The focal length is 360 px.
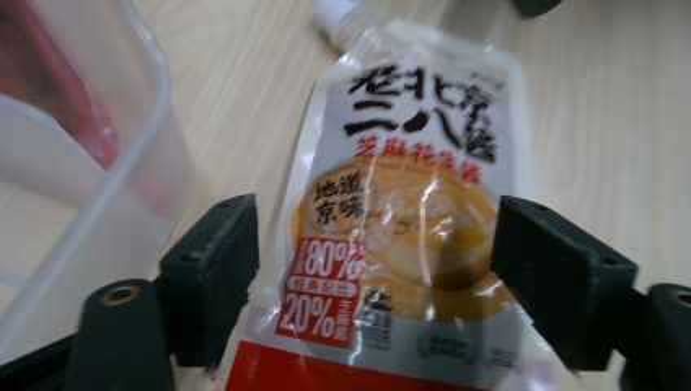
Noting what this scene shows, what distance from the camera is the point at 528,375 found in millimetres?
101

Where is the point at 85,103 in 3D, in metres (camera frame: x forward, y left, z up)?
(0.117, 0.086, 0.031)

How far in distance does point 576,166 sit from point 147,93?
16.1 cm

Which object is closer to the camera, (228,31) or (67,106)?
(67,106)

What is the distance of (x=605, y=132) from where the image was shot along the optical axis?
0.513 ft

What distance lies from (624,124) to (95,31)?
7.98 inches

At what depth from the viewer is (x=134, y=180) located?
8.4 cm

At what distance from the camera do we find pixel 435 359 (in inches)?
3.72

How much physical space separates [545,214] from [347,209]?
55 mm

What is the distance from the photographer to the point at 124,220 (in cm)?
8.7

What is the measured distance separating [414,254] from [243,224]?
51 mm

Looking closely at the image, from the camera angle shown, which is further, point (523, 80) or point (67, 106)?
point (523, 80)

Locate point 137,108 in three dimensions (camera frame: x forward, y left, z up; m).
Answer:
(0.108, 0.064, 0.027)

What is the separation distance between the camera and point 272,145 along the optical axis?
139 millimetres

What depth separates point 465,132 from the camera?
0.13m

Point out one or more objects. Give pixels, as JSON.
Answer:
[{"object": "cap", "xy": [338, 12]}]

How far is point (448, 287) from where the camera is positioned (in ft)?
0.34

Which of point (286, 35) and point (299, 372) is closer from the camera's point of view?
point (299, 372)
